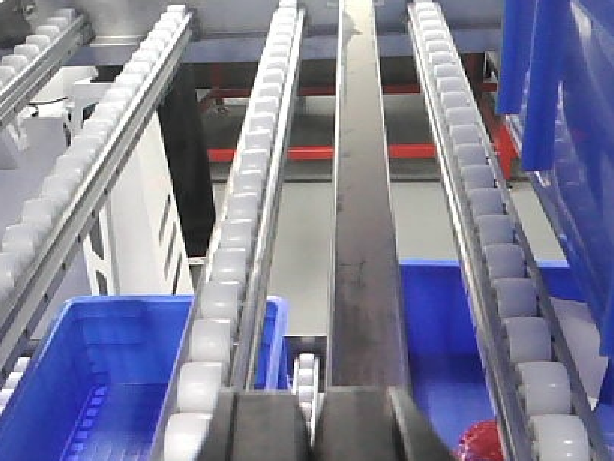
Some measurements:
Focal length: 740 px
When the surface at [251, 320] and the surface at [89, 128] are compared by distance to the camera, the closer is the surface at [251, 320].
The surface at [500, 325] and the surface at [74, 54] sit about 761 millimetres from each other.
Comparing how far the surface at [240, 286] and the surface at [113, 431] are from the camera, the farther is the surface at [113, 431].
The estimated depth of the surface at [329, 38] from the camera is 967 millimetres.
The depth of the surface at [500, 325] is 420 millimetres.
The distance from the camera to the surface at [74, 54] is 988 millimetres.
